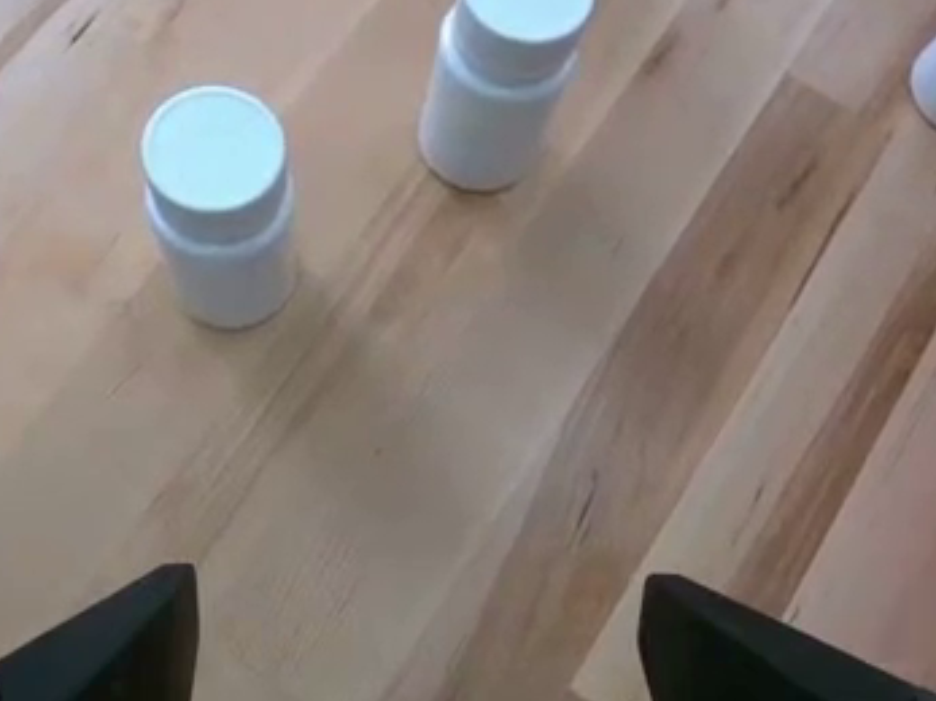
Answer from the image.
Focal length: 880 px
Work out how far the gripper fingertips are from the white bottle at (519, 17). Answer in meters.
about 0.183 m
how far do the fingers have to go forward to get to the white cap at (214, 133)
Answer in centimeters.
about 13.3 cm
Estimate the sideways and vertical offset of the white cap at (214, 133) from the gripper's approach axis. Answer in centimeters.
left by 4.5 cm; up by 5.9 cm
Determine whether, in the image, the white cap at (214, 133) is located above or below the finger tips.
above
